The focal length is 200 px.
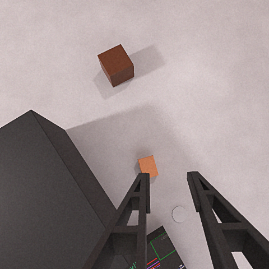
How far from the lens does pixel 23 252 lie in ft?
0.592

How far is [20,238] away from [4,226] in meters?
0.018

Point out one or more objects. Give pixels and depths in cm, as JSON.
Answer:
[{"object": "block", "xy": [148, 166], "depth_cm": 26.8}, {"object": "cube", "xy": [116, 65], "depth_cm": 27.6}, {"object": "box", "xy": [10, 204], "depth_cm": 18.8}, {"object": "coin", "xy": [179, 214], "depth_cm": 27.0}]

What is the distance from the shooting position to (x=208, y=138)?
29.1 centimetres

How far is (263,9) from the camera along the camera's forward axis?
0.332 meters

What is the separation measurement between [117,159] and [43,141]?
11.3 centimetres

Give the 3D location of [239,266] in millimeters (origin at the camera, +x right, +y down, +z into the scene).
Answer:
(140, 175, 257)

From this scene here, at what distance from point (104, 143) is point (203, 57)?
20.6cm

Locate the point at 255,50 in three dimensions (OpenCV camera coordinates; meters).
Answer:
(0.201, -0.139, 0.318)

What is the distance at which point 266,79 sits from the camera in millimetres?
307

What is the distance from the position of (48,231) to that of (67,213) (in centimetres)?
2.1

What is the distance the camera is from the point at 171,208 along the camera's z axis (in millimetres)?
273

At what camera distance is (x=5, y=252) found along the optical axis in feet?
0.593

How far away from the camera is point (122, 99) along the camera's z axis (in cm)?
30.5

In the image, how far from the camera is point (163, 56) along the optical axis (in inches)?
12.52
